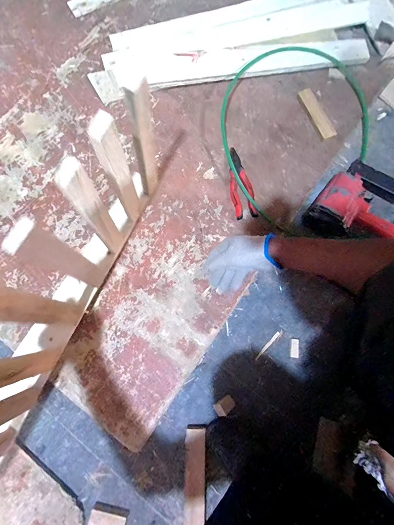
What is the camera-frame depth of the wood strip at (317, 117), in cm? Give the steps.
Opposite edges: (302, 90), (331, 137)
Actual size across the line of sight ≈ 14.6 cm
Size in the image = sqrt((331 - 302)^2 + (137 - 90)^2) = 55 px
Focal length ≈ 250 px
Distance = focal length * actual size / size in the image = 250 * 14.6 / 55 = 66.4 cm
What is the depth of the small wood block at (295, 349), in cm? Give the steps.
Opposite edges: (295, 338), (294, 358)
Actual size across the line of sight ≈ 4.5 cm
Size in the image = sqrt((295 - 294)^2 + (358 - 338)^2) = 20 px
Distance = focal length * actual size / size in the image = 250 * 4.5 / 20 = 56.2 cm
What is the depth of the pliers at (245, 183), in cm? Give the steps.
Opposite edges: (231, 147), (256, 217)
Actual size across the line of sight ≈ 18.5 cm
Size in the image = sqrt((256 - 231)^2 + (217 - 147)^2) = 74 px
Distance = focal length * actual size / size in the image = 250 * 18.5 / 74 = 62.5 cm
